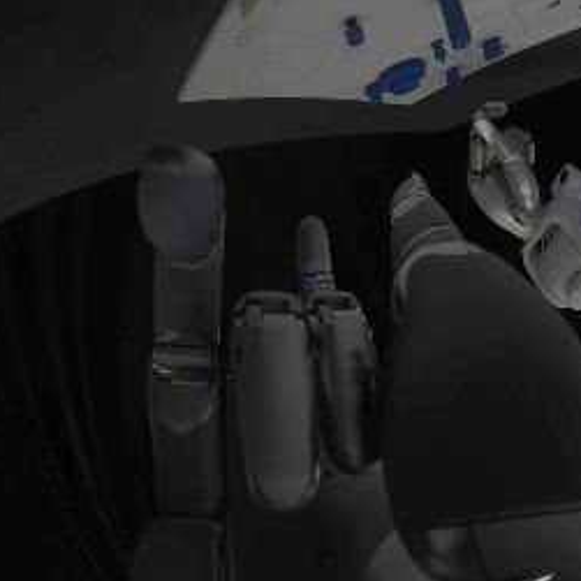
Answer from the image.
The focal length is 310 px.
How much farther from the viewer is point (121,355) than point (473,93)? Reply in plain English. With point (473,93) set to zero depth, point (121,355) sits at 42.4 cm.
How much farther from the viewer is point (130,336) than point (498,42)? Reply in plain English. With point (498,42) set to zero depth, point (130,336) sits at 63.5 cm.
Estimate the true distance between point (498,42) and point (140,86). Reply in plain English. Point (498,42) and point (140,86) are 36.3 cm apart.
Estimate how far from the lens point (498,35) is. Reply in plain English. Relative to the camera, point (498,35) sits at a depth of 24.6 cm.
